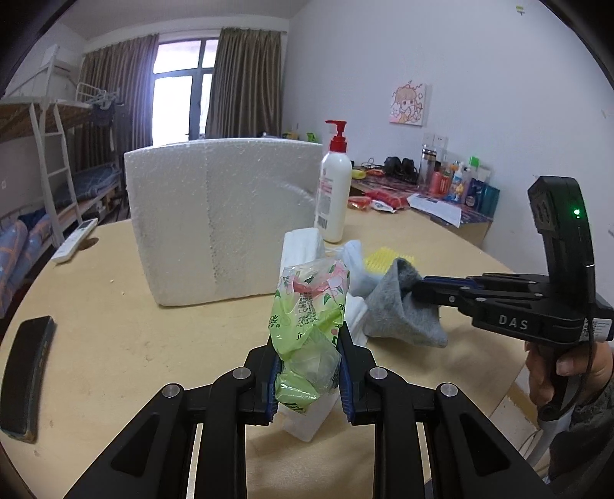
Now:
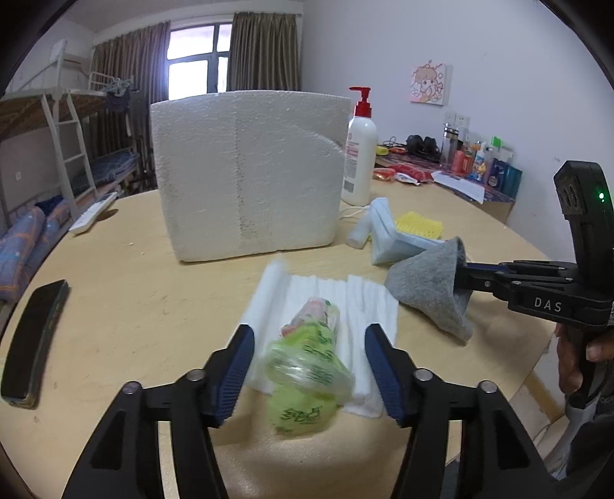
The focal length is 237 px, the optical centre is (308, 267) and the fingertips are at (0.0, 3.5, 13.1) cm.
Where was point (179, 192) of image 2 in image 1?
[155, 242]
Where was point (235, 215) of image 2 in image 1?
[209, 265]
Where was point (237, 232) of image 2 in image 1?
[212, 280]
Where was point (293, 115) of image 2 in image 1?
[264, 165]
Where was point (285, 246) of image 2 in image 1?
[259, 291]
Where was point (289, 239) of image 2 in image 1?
[262, 285]
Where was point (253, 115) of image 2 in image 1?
[224, 167]
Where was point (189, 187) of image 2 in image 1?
[164, 238]
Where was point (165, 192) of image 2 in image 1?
[142, 242]
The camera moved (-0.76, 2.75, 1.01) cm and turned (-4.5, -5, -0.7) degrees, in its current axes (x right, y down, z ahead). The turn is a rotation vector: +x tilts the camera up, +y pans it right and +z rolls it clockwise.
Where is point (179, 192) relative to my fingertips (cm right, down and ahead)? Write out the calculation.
Match in image 1: (155, 242)
Lens distortion: too large to triangulate
Estimated depth ≈ 17.6 cm
Right of the camera ≈ -11.2 cm
Down from the camera ≈ -6.5 cm
From the fingertips = (right, down, depth) - fingertips = (-11.2, -6.5, 17.6) - (0.0, 3.5, 13.1) = (-11.2, -10.0, 4.5) cm
If I closed now, would that point be between the fingertips? no
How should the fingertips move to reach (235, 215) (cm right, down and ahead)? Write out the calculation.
Match in image 1: (209, 265)
Lens distortion: small
Corrected for the turn = (209, 265) rotated by (4.5, 5, 0.7) degrees = (232, 246)
Disparity in y = 246 - 215 = 31 px
Pixels from centre = 246 - 267 = -21 px
Depth = (focal length × move down - pixels from centre × move ahead) / disparity = (237 × 2.75 - (-21) × 1.01) / 31 = (651.75 - (-21.21)) / 31 = 672.96 / 31 = 21.7 cm
Right of the camera ≈ -7.1 cm
Down from the camera ≈ -4.9 cm
From the fingertips = (right, down, depth) - fingertips = (-7.1, -4.9, 21.7) - (0.0, 3.5, 13.1) = (-7.1, -8.4, 8.6) cm
If I closed now, would that point be between the fingertips? no
